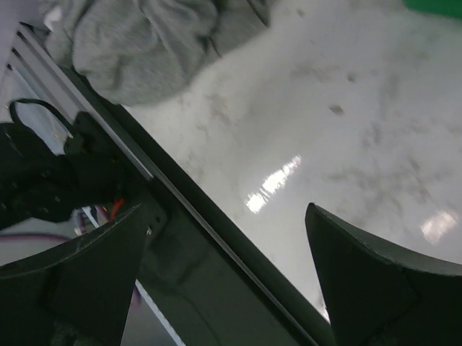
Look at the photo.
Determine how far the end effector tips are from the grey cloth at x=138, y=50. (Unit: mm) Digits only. 210
